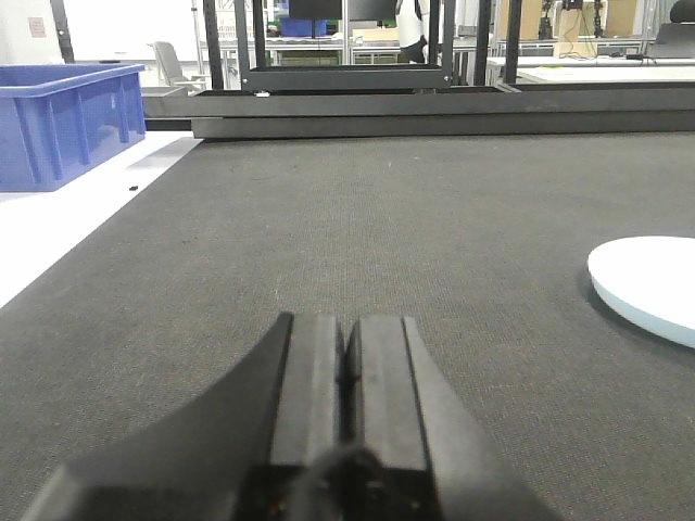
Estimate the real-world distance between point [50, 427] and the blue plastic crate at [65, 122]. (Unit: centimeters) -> Approximately 68 centimeters.
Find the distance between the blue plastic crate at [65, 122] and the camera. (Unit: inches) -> Approximately 34 inches.
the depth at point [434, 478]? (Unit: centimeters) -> Approximately 7 centimeters.
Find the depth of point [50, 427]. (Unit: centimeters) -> Approximately 30 centimeters.
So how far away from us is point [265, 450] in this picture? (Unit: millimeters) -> Approximately 71 millimeters.
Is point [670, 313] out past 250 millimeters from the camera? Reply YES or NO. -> YES.
